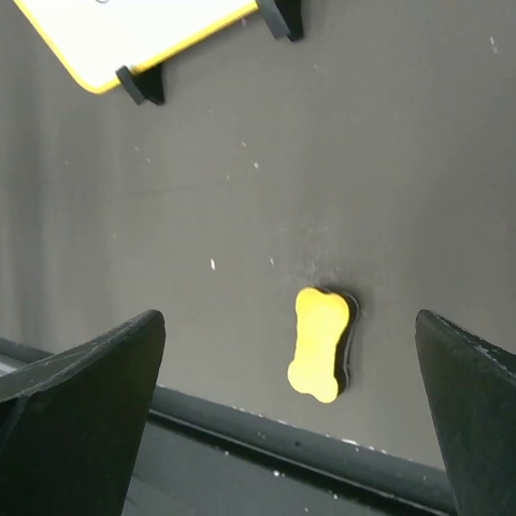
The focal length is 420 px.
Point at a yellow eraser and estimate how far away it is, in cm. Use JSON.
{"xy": [323, 312], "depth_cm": 26.6}
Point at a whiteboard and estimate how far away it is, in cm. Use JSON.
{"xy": [98, 37], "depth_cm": 34.0}
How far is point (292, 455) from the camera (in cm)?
32.0
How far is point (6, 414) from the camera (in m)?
0.072
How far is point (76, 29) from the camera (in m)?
0.342
